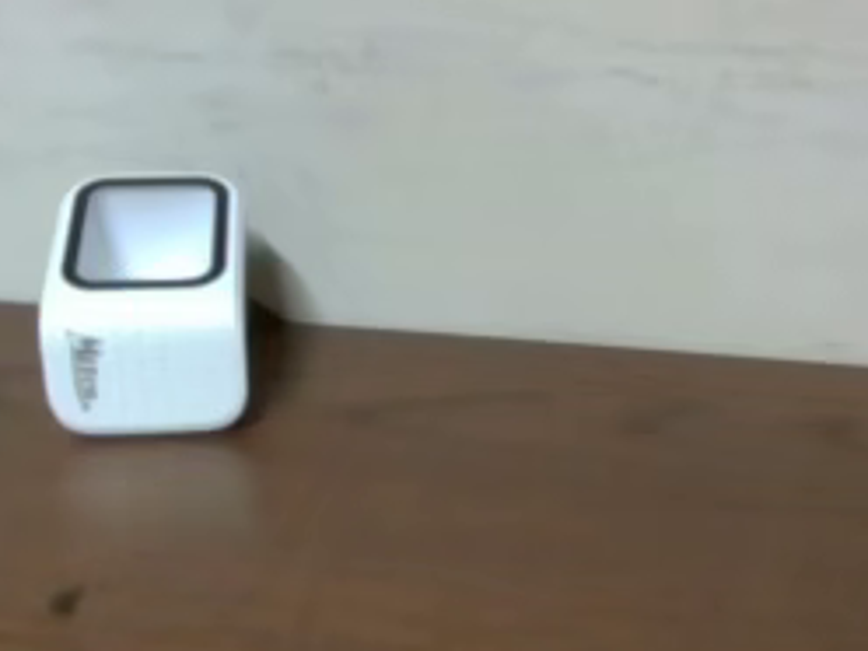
Query: which way must the scanner travel sideways to end up centred in the photo?
Result: Right.
Query: The scanner wider than 200 mm?
Result: No.
